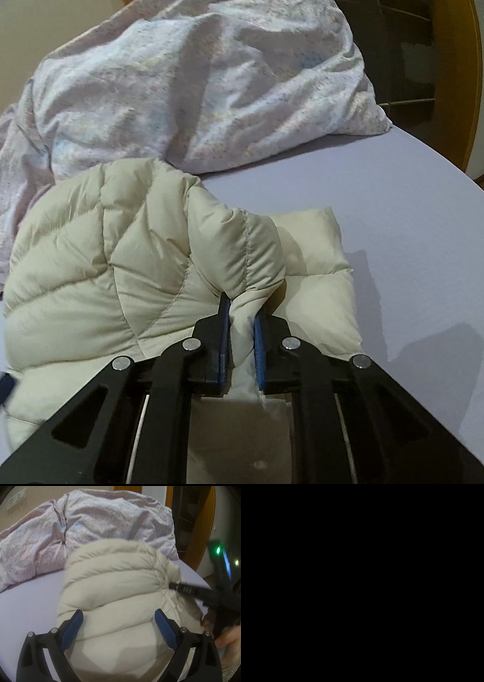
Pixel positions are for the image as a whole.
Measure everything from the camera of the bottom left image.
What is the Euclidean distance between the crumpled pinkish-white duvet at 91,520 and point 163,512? 15.4 inches
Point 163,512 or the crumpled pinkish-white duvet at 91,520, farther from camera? point 163,512
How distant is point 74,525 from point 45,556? 6.6 inches
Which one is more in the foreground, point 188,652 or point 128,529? point 188,652
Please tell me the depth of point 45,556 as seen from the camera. 10.8 inches
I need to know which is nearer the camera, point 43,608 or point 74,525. point 43,608
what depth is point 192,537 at 41.4 inches
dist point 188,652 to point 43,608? 10.8 inches
